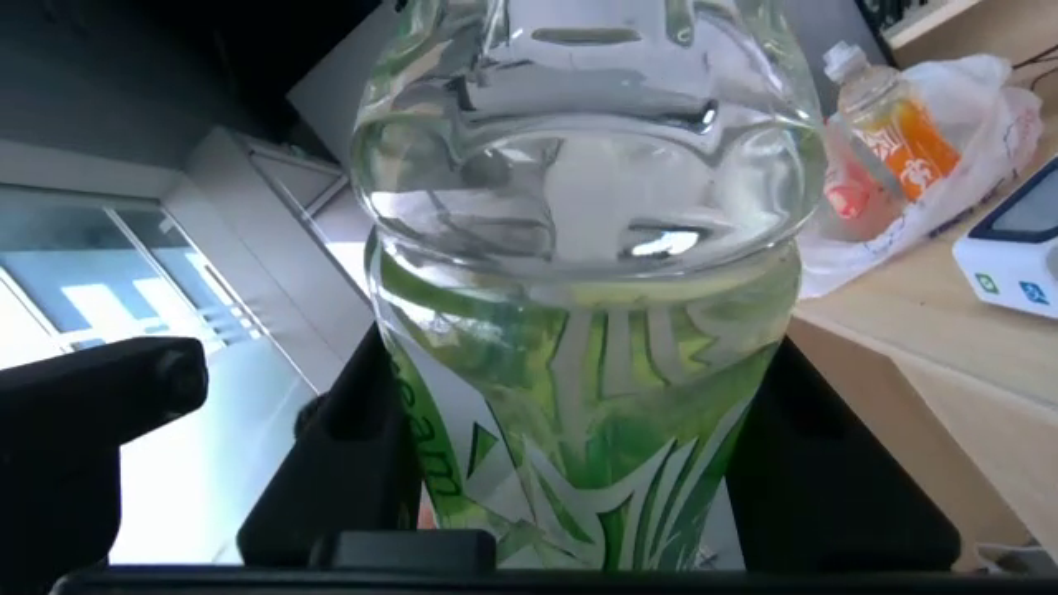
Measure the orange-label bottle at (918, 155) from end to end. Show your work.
True size ≈ 9.2 cm
Opposite edges: (886, 116), (938, 180)
Size in pixels = √((938 - 886)² + (180 - 116)²) = 82 px
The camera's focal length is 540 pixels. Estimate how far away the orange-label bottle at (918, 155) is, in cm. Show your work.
Distance = focal length × true size / size in pixels = 540 × 9.2 / 82 = 60.6 cm
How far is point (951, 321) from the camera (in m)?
0.426
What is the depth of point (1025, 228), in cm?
36.9
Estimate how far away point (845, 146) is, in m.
0.711
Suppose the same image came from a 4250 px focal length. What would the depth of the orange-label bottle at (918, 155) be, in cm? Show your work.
Distance = focal length × true size / size in pixels = 4250 × 9.2 / 82 = 476.8 cm
